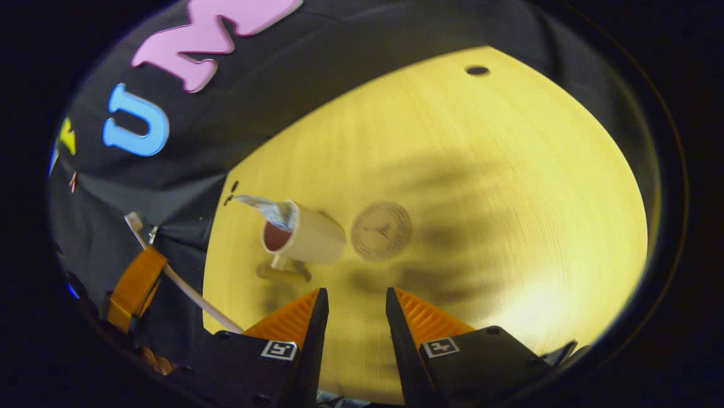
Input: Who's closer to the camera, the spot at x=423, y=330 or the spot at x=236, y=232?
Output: the spot at x=423, y=330
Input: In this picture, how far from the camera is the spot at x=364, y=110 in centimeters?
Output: 42.4 cm
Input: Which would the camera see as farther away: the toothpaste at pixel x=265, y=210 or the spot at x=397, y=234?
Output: the spot at x=397, y=234
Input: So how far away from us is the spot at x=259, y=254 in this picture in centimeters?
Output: 40.6 cm
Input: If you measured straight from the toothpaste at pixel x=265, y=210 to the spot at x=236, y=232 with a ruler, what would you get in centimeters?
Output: 40.2 cm
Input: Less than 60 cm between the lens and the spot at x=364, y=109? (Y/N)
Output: Y
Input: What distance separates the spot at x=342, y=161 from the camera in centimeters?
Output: 38.5 cm
